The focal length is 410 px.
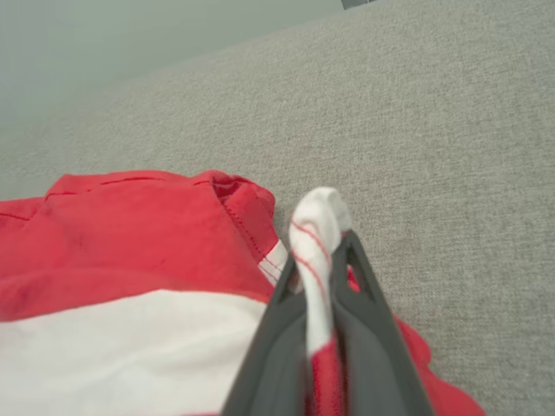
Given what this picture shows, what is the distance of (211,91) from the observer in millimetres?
313

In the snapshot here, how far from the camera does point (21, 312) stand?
15.8cm

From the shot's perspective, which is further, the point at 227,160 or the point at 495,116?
the point at 227,160

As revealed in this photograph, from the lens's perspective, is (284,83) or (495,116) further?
(284,83)

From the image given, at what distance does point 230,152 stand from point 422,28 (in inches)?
5.64

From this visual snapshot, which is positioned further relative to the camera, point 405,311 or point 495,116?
point 495,116

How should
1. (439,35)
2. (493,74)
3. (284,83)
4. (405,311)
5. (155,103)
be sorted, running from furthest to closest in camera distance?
(155,103), (284,83), (439,35), (493,74), (405,311)

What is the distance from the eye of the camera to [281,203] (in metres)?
0.196

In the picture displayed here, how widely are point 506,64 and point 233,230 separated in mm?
159

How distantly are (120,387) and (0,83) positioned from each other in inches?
35.43

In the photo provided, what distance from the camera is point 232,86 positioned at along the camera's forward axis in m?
0.304

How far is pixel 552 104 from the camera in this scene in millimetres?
167

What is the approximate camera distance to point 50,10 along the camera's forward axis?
677 millimetres

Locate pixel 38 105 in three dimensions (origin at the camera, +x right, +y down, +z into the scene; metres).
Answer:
(-0.476, -0.205, 0.846)

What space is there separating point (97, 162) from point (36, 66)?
0.595 m

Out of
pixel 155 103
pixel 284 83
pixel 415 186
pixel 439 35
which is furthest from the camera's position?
pixel 155 103

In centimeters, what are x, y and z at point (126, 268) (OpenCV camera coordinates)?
(-5.5, 2.2, 15.4)

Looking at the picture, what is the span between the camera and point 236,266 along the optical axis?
0.461 feet

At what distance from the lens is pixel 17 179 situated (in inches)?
14.02

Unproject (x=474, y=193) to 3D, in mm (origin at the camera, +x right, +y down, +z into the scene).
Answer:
(78, -6, 156)

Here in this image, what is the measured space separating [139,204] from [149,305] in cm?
4.5

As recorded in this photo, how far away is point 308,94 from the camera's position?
0.249 metres

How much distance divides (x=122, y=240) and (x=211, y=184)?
0.040m
